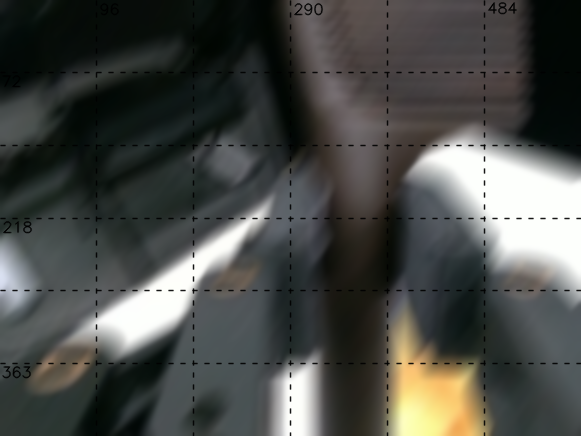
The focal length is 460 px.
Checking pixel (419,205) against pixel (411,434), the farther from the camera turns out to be pixel (411,434).
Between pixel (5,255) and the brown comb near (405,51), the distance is 161.4 cm.
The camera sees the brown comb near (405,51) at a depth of 9.4 cm.
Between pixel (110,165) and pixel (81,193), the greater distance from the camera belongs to pixel (81,193).
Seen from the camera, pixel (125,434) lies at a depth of 6.5 cm.
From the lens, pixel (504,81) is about 9.3 cm away.
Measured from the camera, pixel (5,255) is 143.9 cm away.
